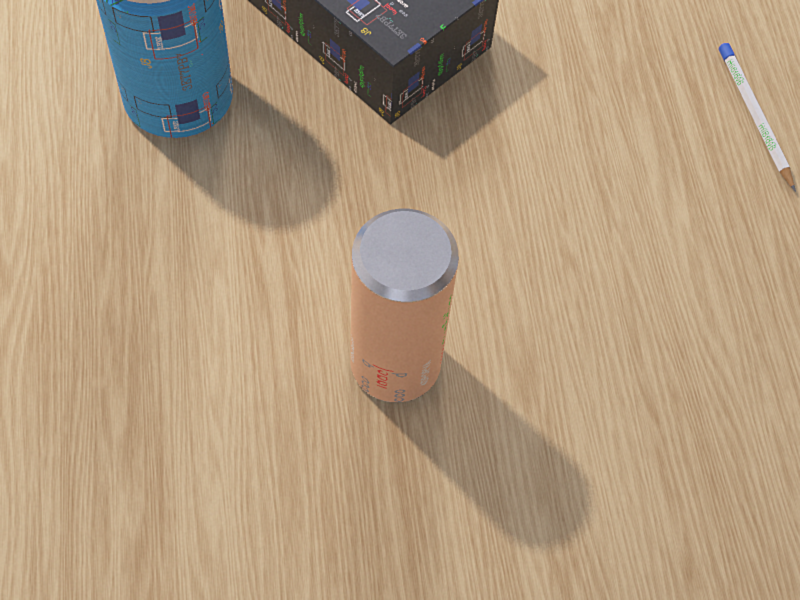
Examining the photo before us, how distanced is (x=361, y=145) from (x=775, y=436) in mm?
312

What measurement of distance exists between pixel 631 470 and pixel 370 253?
8.33 inches

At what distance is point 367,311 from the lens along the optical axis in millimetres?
625

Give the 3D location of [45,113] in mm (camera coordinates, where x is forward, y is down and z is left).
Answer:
(800, -120, 229)

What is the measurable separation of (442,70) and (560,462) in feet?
0.888

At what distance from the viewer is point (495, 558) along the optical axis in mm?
676

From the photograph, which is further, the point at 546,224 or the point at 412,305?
the point at 546,224

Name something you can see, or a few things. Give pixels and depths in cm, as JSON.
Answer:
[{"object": "pencil", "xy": [756, 113], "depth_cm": 81.4}]

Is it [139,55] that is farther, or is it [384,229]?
[139,55]

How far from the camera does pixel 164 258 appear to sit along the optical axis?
754mm

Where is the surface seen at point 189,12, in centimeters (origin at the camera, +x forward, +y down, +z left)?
(69.4, -16.1, 11.8)

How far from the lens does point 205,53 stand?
732 mm

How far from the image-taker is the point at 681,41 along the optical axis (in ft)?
2.785

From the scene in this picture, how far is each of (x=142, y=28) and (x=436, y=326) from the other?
0.785ft

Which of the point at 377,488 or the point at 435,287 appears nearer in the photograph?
the point at 435,287

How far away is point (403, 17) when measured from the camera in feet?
2.528

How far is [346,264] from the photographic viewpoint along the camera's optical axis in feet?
2.484

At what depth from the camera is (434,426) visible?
710 millimetres
